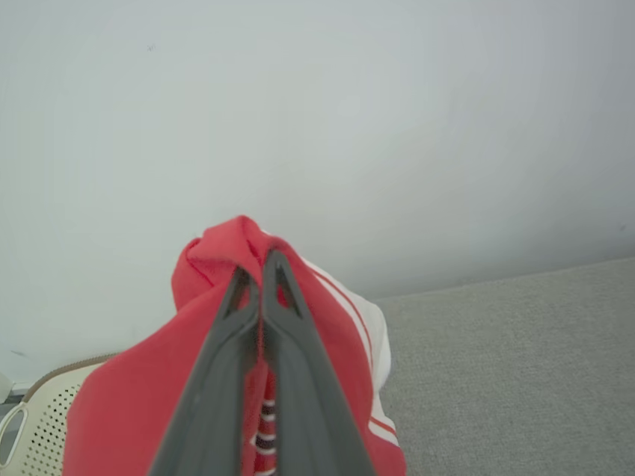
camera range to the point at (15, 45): 9.9 inches
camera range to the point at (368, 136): 13.5 inches
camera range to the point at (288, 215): 15.2 inches
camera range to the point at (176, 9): 10.2 inches
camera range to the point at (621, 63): 13.2 inches
